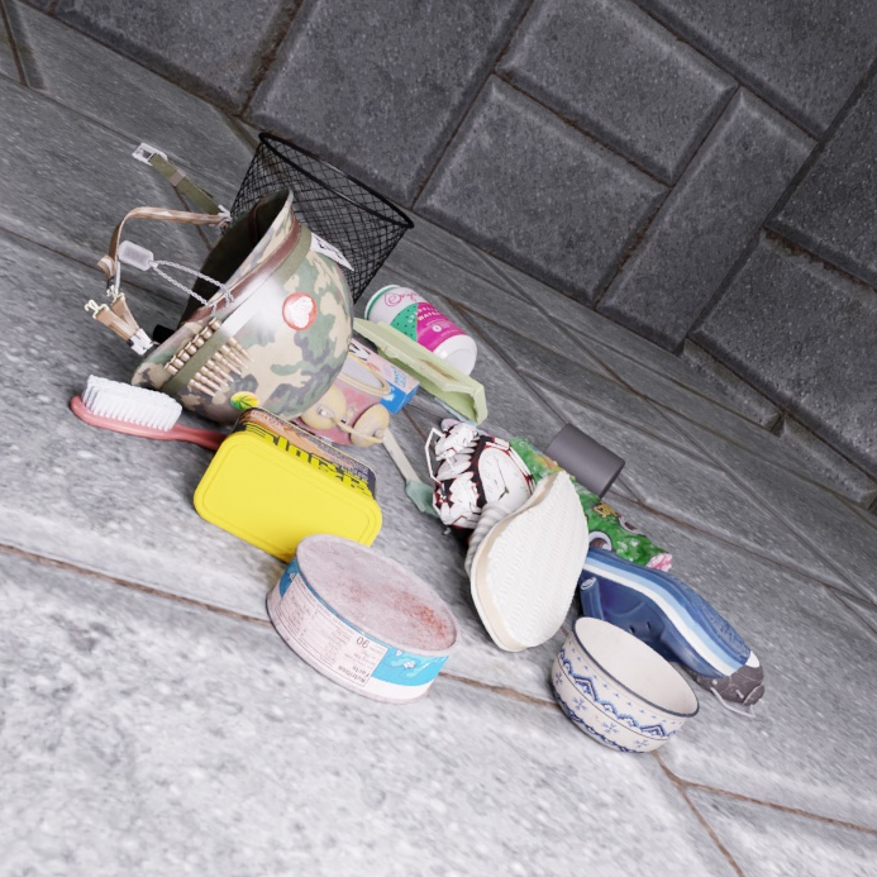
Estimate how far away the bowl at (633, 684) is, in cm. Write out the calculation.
Edge pixels: (565, 637), (680, 727)
Physical size: about 11.4 cm
Size in pixels = sqrt((680 - 565)^2 + (727 - 637)^2) = 146 px
Focal length: about 1160 px
Depth = focal length * physical size / size in pixels = 1160 * 11.4 / 146 = 90.6 cm
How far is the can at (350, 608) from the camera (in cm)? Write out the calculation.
Edge pixels: (282, 574), (442, 668)
Physical size: about 12.7 cm
Size in pixels = sqrt((442 - 282)^2 + (668 - 574)^2) = 186 px
Depth = focal length * physical size / size in pixels = 1160 * 12.7 / 186 = 79.2 cm
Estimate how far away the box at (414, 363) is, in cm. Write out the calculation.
Edge pixels: (355, 318), (487, 414)
Physical size: about 20.7 cm
Size in pixels = sqrt((487 - 355)^2 + (414 - 318)^2) = 163 px
Depth = focal length * physical size / size in pixels = 1160 * 20.7 / 163 = 147.3 cm
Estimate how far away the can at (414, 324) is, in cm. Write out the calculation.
Edge pixels: (371, 295), (477, 355)
Physical size: about 16.8 cm
Size in pixels = sqrt((477 - 371)^2 + (355 - 295)^2) = 122 px
Depth = focal length * physical size / size in pixels = 1160 * 16.8 / 122 = 159.7 cm
